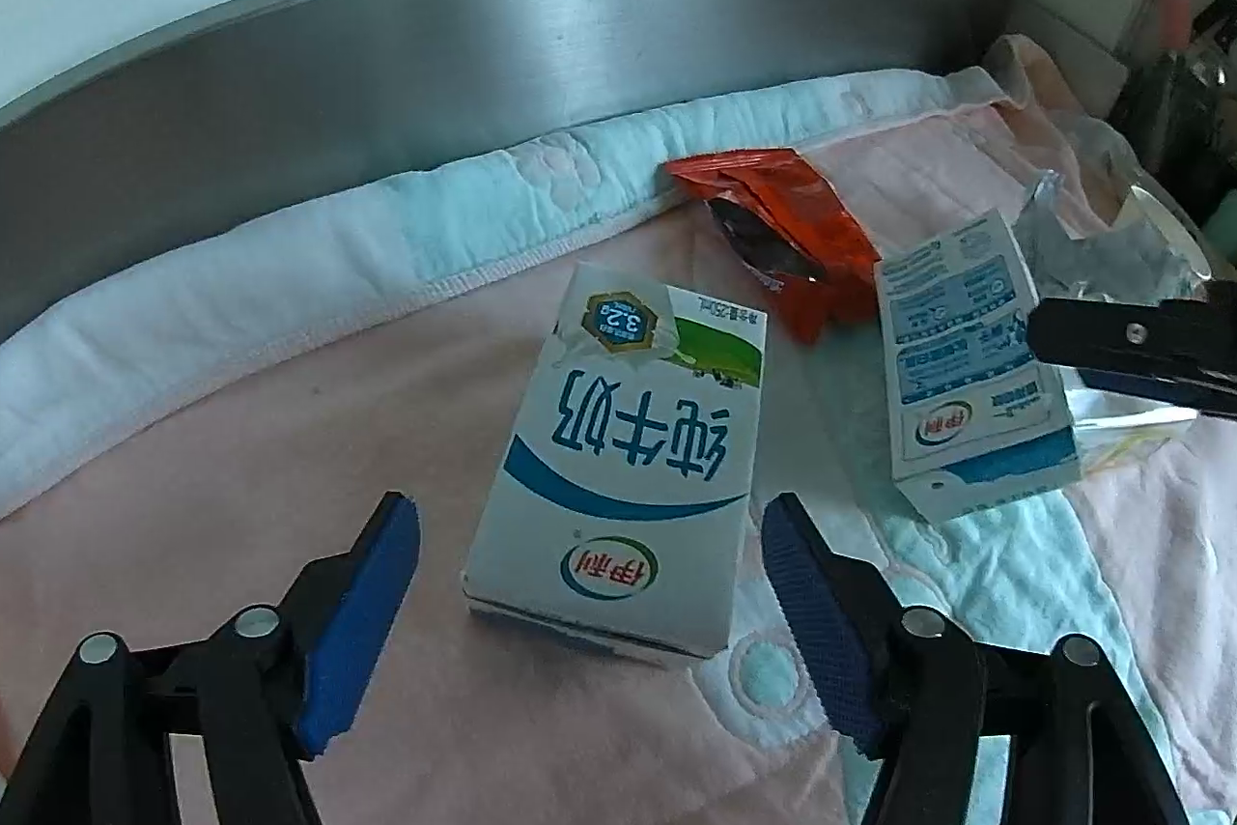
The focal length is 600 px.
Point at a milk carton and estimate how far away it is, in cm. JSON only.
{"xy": [625, 468], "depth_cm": 14.7}
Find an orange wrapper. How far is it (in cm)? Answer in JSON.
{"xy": [779, 235], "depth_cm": 24.1}
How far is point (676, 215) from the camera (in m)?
0.28
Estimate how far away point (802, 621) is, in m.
0.09
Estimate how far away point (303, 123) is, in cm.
18.6
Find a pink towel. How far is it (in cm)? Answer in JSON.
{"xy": [219, 477], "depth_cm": 16.9}
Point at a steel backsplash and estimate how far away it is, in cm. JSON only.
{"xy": [392, 62], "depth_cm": 19.3}
